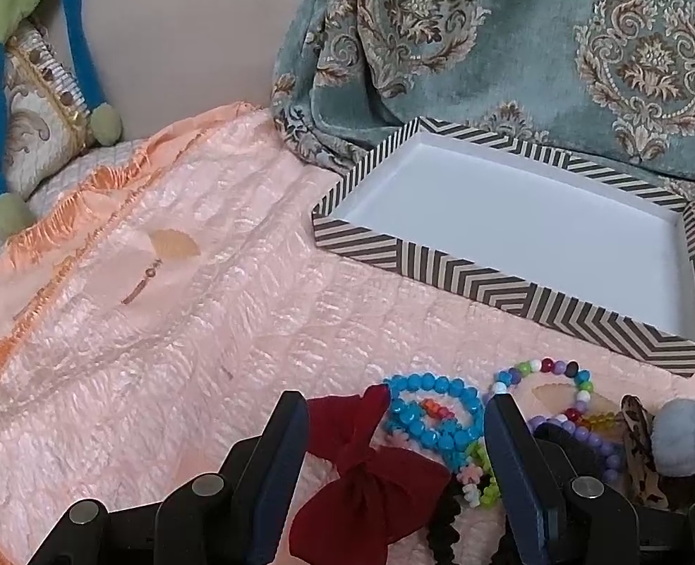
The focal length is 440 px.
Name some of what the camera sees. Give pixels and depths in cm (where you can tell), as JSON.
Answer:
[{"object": "multicolour bead bracelet", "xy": [549, 377]}, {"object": "quilt", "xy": [154, 334]}, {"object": "black scrunchie", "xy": [464, 553], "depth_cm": 18.0}, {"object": "blue bead bracelet", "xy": [436, 412]}, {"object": "red bow", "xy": [372, 496], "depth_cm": 18.9}, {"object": "fluffy blue scrunchie", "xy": [693, 436], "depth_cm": 15.2}]

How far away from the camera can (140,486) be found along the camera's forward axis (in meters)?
0.212

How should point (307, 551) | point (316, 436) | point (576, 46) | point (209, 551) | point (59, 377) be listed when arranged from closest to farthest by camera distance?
point (209, 551)
point (307, 551)
point (316, 436)
point (59, 377)
point (576, 46)

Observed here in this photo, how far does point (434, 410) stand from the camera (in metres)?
0.239

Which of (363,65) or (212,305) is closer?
(212,305)

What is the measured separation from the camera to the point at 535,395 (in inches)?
9.96

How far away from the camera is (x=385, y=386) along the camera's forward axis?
23.2 cm

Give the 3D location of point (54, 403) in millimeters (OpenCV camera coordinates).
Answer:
(-194, 75, 230)

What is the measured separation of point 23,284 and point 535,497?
0.474 meters

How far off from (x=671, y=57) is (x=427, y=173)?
1.153 feet

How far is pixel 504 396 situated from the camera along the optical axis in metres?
0.110

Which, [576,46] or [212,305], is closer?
[212,305]

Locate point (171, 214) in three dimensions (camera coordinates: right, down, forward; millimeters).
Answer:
(-185, -72, 425)

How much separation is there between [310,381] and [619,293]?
26.0 centimetres

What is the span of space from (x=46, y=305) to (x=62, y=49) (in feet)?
1.837

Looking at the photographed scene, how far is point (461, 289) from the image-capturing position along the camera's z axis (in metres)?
0.315

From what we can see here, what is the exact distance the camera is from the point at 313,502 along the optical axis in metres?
0.189

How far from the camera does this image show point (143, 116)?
0.670 m
